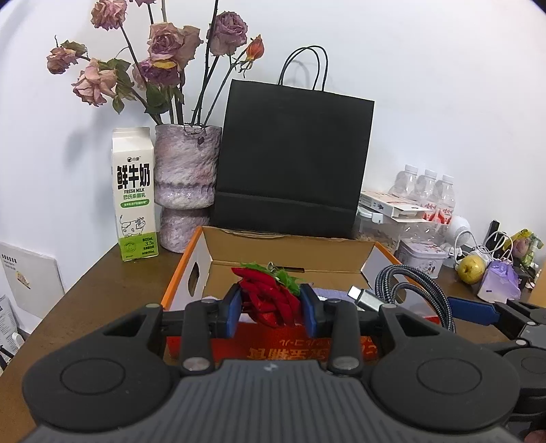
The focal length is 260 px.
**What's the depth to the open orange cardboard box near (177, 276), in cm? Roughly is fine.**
The z-distance from the camera to the open orange cardboard box near (177, 276) is 27 cm.

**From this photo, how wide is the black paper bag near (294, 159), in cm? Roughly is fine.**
The breadth of the black paper bag near (294, 159) is about 25 cm.

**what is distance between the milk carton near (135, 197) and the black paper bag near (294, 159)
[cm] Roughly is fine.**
Measured in 3D, the distance from the milk carton near (135, 197) to the black paper bag near (294, 159) is 28 cm.

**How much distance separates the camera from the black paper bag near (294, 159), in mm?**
The estimated depth of the black paper bag near (294, 159) from the camera is 419 mm.

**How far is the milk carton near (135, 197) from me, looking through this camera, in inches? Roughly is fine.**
The distance from the camera to the milk carton near (135, 197) is 15 in.

